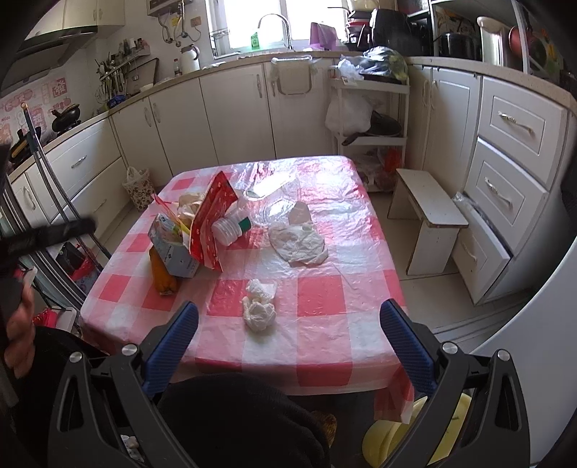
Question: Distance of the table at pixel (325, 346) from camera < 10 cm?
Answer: no

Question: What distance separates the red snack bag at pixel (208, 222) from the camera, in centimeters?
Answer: 30.3 cm

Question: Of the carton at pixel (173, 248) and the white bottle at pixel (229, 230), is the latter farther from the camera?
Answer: yes

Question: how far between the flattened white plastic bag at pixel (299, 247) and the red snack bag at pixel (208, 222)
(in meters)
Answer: 0.134 m

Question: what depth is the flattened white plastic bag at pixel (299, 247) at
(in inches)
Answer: 12.0 in

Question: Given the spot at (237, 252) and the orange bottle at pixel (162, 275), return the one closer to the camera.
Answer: the orange bottle at pixel (162, 275)

